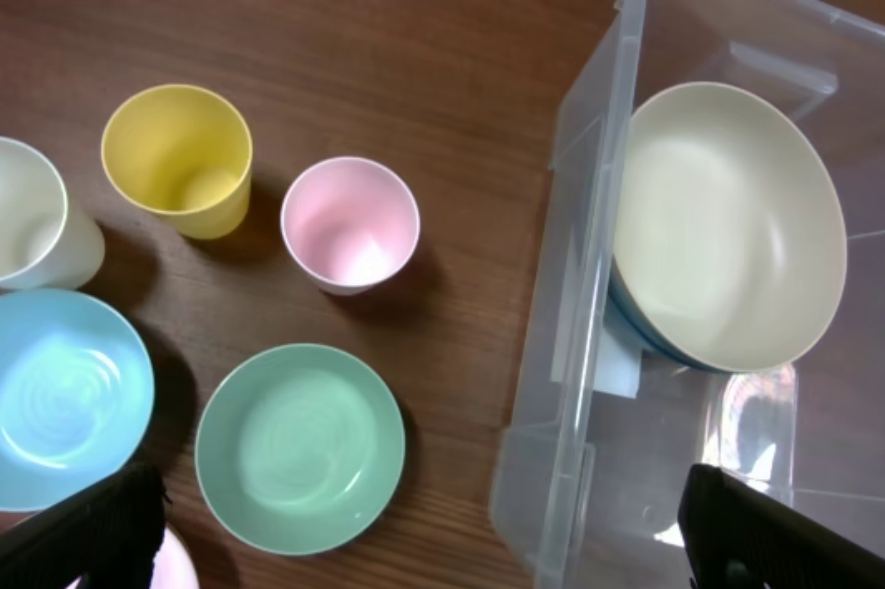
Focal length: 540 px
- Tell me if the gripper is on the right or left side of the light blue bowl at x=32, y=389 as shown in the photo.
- Right.
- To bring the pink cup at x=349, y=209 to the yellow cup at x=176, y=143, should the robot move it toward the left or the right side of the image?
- Left.
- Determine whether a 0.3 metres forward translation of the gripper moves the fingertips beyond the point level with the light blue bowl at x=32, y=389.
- Yes.
